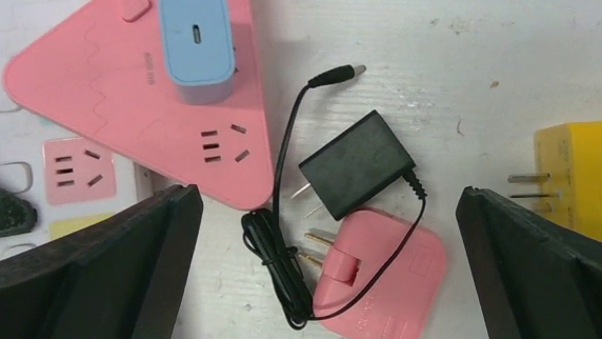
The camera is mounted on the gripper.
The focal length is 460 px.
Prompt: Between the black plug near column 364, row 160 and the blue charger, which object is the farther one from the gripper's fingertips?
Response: blue charger

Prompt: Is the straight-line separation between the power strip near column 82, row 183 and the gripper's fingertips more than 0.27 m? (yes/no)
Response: no

